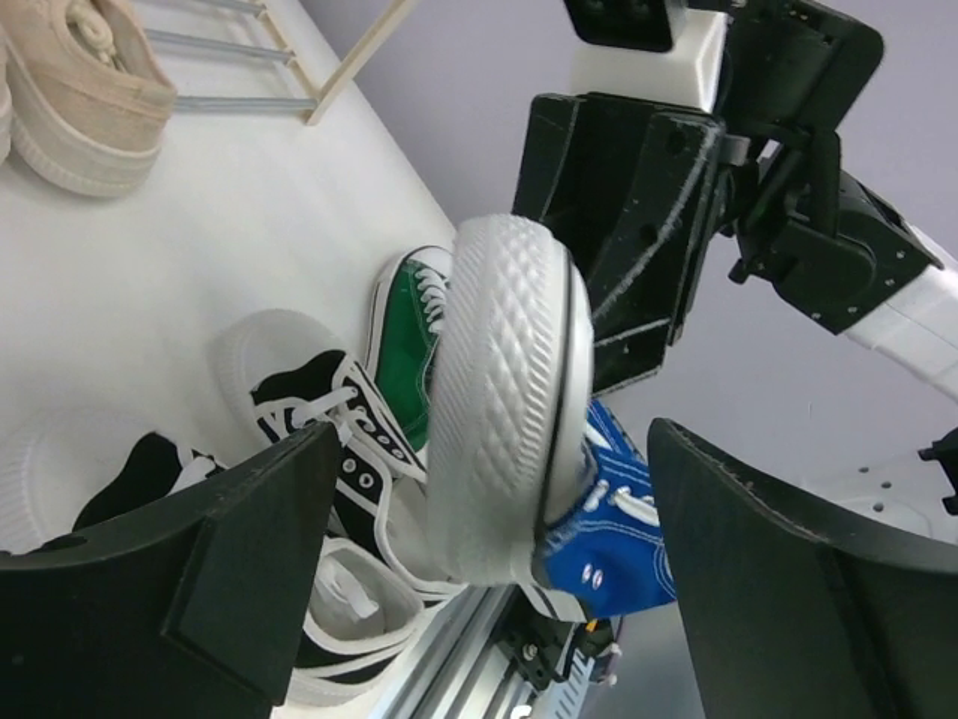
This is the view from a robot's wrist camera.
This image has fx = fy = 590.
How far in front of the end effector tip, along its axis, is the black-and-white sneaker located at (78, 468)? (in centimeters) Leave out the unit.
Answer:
6.3
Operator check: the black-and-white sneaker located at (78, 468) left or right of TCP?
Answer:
left
